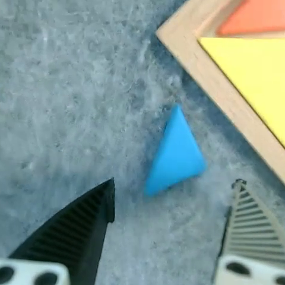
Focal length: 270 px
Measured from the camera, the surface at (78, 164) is 13.7 cm away.
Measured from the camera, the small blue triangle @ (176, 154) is 13.1 cm away.
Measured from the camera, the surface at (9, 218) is 15.0 cm away.
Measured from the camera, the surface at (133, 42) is 11.5 cm away.
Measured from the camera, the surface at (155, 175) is 13.6 cm away.
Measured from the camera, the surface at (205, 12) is 10.5 cm away.
